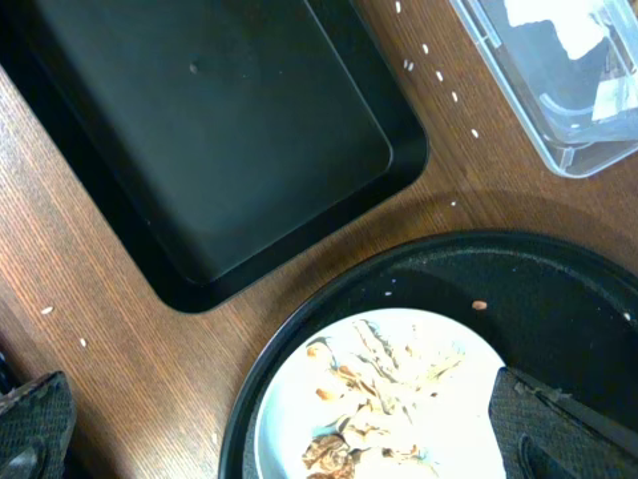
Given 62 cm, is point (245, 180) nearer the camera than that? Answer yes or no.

yes

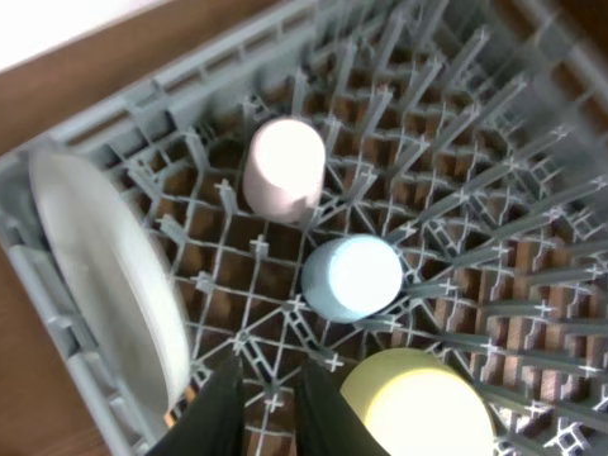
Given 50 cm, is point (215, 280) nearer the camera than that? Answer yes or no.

yes

